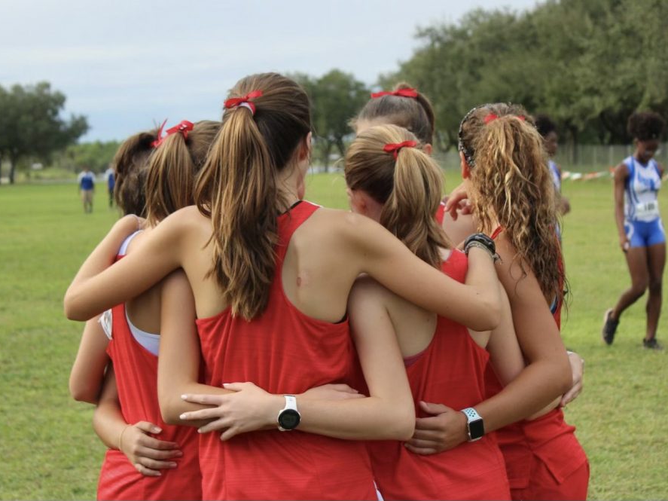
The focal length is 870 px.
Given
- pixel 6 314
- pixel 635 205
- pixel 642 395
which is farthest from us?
pixel 6 314

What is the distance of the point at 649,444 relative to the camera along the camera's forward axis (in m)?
6.06

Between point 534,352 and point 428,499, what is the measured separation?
1.96 ft

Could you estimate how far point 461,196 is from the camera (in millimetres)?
3264

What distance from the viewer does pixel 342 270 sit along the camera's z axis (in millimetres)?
2309

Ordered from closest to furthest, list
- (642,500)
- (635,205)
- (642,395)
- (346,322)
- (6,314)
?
(346,322)
(642,500)
(642,395)
(635,205)
(6,314)

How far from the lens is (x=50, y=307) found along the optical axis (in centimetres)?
1197

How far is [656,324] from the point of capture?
8.91m

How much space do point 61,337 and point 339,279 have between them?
8.22 metres

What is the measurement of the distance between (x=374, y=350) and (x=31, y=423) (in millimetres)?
5005

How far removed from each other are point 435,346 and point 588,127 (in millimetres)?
69074

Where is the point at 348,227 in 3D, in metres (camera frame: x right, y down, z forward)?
(0.04, -0.06, 2.30)

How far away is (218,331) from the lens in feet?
7.75

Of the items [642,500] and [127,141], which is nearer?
[127,141]

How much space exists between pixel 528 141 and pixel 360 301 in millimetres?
880

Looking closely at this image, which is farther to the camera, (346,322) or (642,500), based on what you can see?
(642,500)

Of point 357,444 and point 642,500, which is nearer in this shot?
point 357,444

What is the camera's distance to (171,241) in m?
2.39

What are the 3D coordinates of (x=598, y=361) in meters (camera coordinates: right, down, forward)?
(2.56, 1.07, 8.40)

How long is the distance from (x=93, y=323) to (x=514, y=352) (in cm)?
134

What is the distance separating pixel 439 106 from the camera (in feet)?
225

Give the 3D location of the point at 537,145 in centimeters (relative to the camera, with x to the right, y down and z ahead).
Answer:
(67, -34, 284)

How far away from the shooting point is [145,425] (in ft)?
8.53
